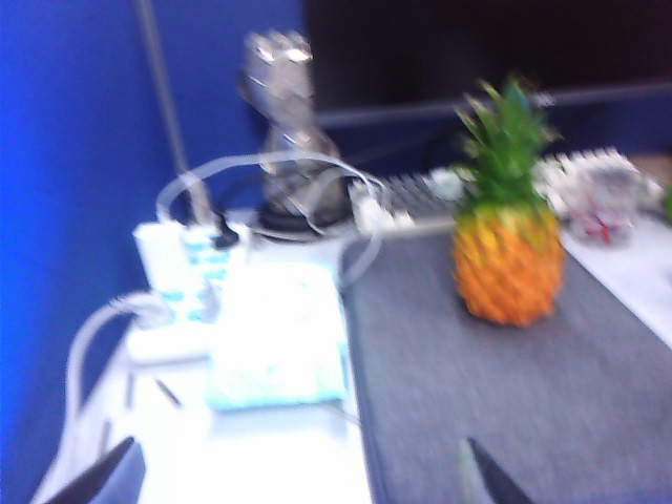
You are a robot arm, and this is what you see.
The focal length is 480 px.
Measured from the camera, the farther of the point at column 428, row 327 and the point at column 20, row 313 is the point at column 428, row 327.
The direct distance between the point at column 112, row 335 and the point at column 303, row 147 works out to 34.6 centimetres.
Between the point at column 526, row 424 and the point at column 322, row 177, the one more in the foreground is the point at column 526, row 424.
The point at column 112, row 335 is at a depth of 50.8 centimetres.
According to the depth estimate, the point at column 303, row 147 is 67.7 centimetres from the camera.
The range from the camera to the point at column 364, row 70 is 61.0 centimetres.
